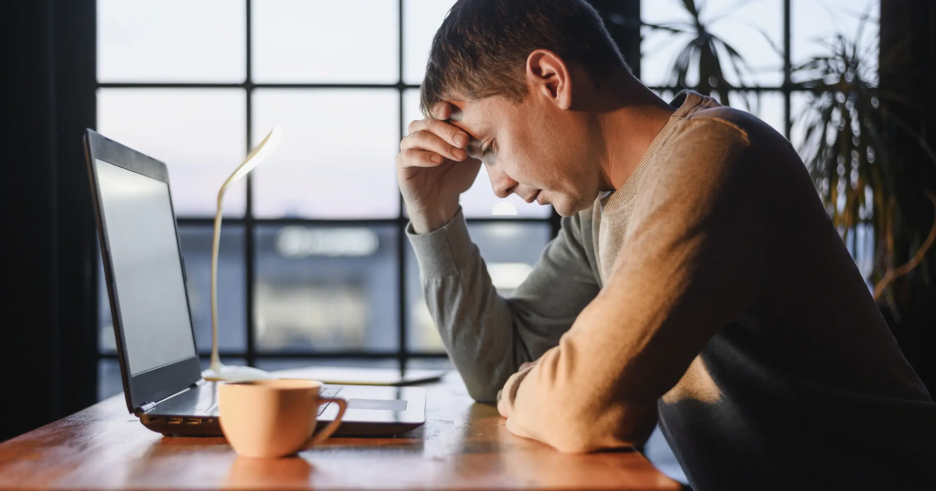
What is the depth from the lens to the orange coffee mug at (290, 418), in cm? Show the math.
Edge pixels: (219, 419), (345, 412)
Real size across the line of sight ≈ 13.1 cm
Size in the image = √((345 - 219)² + (419 - 412)²) = 126 px
Focal length ≈ 680 px
Depth = focal length × real size / size in the image = 680 × 13.1 / 126 = 70.7 cm
